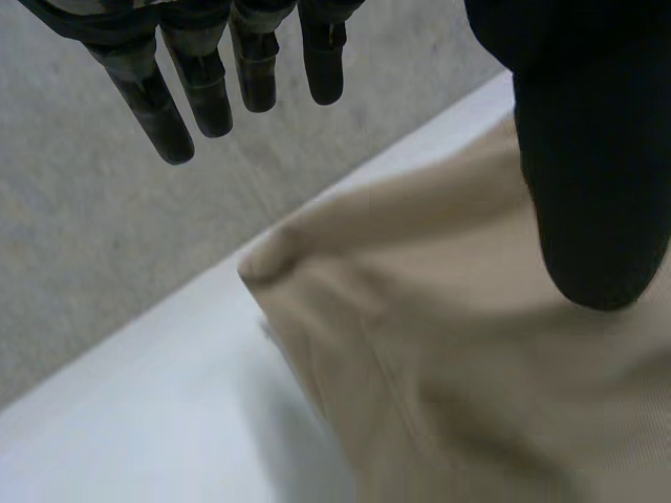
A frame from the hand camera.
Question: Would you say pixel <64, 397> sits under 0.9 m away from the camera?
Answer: Yes.

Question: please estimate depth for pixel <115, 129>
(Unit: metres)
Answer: Around 0.538 m.

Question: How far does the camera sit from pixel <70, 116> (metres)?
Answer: Around 0.516 m.

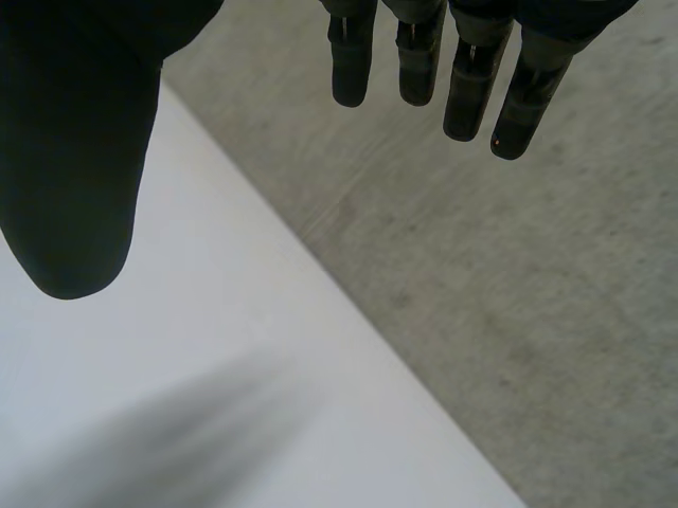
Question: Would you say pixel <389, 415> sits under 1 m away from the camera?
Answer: Yes.

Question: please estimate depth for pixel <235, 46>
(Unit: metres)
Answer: Around 0.823 m.

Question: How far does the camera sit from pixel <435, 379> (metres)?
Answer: Around 0.692 m.

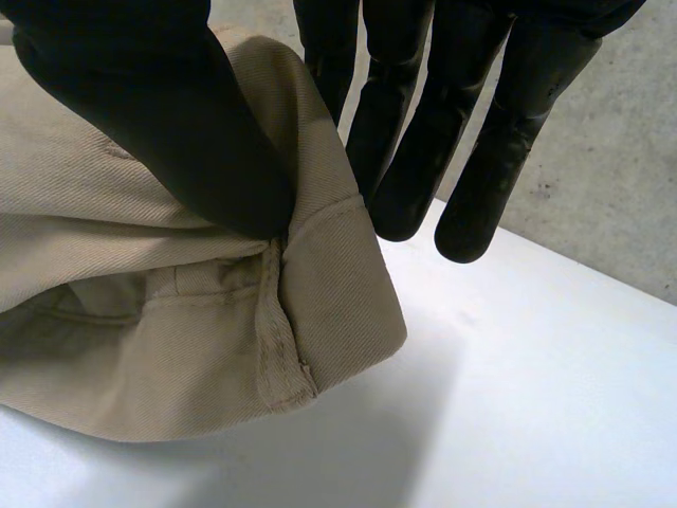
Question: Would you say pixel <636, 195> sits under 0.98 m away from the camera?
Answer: Yes.

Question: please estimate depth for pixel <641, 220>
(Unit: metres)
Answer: Around 0.527 m.

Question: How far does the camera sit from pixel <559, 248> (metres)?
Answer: Around 0.579 m.

